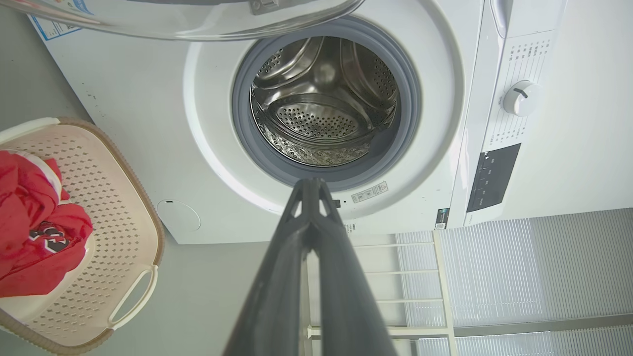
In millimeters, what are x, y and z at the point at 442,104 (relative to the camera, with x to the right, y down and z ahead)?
(222, -115, 418)

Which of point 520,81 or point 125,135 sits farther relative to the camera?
point 125,135

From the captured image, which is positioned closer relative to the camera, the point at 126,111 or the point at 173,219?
the point at 126,111

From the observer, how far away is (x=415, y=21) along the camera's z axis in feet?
1.180

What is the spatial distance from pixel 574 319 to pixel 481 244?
635mm

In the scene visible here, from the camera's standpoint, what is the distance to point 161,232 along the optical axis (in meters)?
0.467

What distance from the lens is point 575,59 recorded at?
0.370 meters

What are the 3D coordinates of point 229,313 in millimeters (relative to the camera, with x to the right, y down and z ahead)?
(-331, 559, 939)

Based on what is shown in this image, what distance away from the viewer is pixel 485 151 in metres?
0.459

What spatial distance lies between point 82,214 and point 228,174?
0.851 ft

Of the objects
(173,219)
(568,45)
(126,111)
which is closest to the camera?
(568,45)

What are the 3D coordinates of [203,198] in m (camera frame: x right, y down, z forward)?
(-0.255, 0.063, 0.562)

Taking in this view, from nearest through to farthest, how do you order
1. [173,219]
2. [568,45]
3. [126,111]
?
[568,45] → [126,111] → [173,219]

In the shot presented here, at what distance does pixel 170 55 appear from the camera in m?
0.390

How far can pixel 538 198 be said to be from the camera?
1.744 feet

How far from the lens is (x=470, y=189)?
509 mm

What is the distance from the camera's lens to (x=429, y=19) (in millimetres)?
347

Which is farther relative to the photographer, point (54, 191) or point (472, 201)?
point (472, 201)

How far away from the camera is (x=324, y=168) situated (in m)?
0.561

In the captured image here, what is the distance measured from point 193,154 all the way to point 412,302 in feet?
6.117

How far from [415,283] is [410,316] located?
0.740 ft

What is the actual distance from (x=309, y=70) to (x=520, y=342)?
1.993m

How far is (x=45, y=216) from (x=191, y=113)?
267mm
